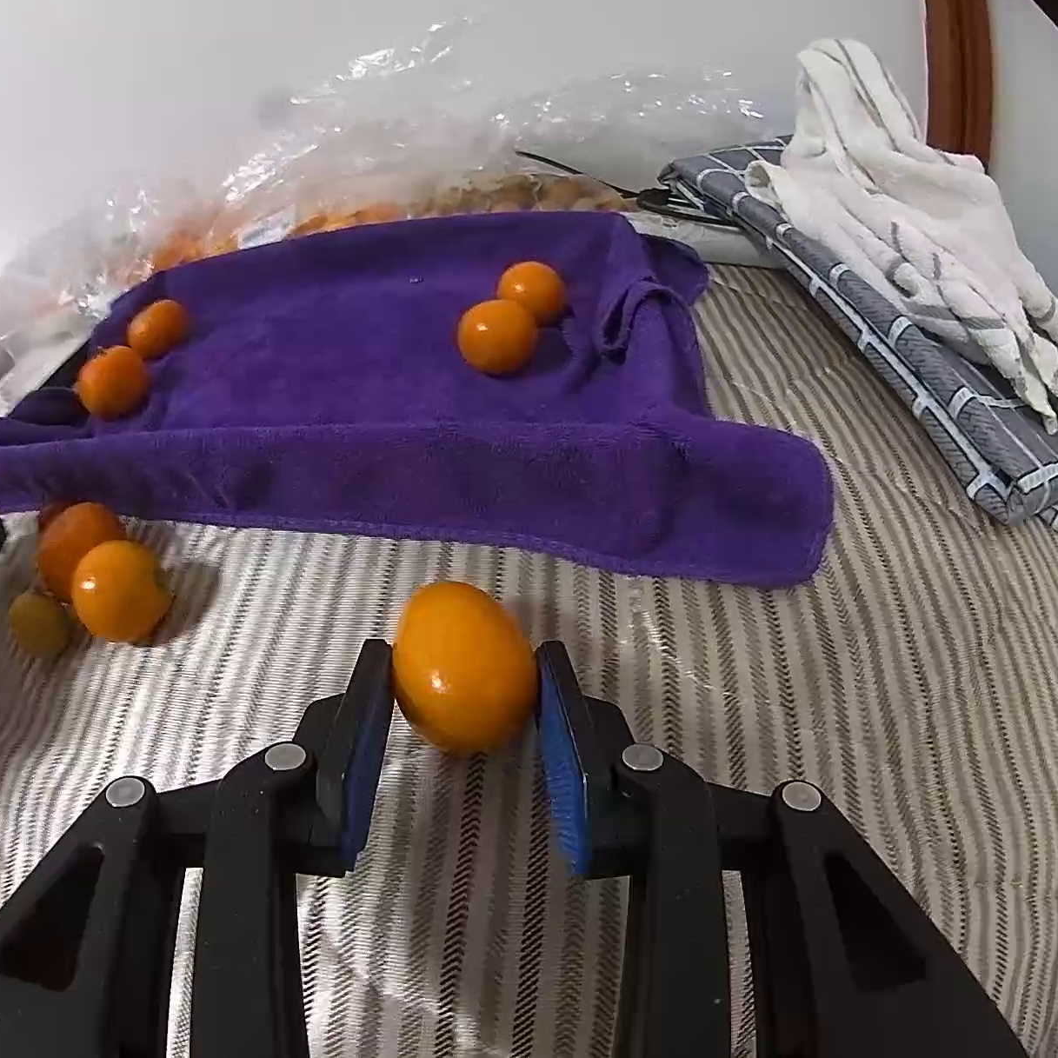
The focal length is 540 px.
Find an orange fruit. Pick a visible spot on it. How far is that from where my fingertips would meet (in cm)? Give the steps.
Where the fingertips would meet: pixel (467, 666), depth ≈ 12.9 cm
Orange fruit: pixel (464, 665), depth ≈ 10.3 cm
Ahead = object depth - fingertip depth = 10.3 - 12.9 = -2.6 cm
Right of the fingertips ≈ -0.1 cm
Down from the fingertips ≈ -0.8 cm
Distance = sqrt(ahead^2 + right^2 + down^2) = sqrt((-2.6)^2 + (-0.1)^2 + (-0.8)^2) = 2.7 cm
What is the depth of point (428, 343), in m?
0.235
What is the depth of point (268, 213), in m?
0.364
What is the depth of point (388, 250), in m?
0.293
